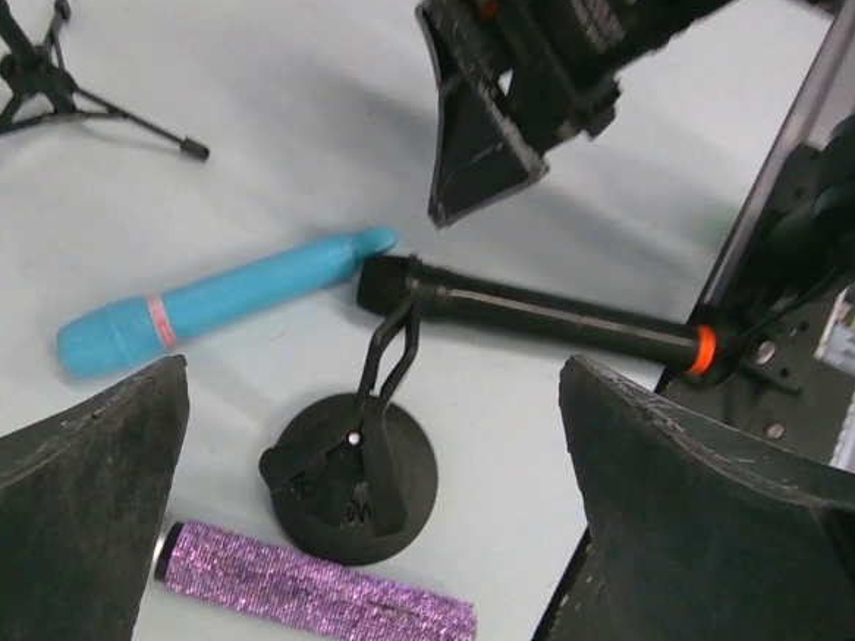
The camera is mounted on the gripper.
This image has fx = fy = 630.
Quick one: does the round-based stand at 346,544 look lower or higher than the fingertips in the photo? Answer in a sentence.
The round-based stand at 346,544 is lower in the photo.
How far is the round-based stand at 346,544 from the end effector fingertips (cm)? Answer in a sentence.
Distance from the claw tips to the round-based stand at 346,544 is estimated at 27.7 cm.
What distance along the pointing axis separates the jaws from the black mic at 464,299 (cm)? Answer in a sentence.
The forward distance from the fingertips along the gripper's axis to the black mic at 464,299 is 18.3 cm.
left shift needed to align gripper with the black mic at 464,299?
No
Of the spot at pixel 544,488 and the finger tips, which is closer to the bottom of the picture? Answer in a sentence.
The spot at pixel 544,488 is closer to the bottom edge than the finger tips.
